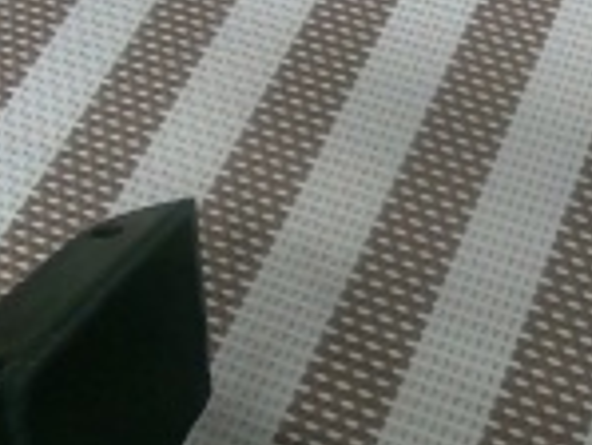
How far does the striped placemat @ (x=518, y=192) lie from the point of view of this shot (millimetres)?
111 mm

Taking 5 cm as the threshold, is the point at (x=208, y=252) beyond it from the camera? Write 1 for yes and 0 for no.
1

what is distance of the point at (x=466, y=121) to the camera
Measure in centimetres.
11.6 cm

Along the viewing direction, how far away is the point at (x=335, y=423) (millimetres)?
104 mm

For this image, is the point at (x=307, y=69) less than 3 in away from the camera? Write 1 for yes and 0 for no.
0

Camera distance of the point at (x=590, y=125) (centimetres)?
11.2 cm

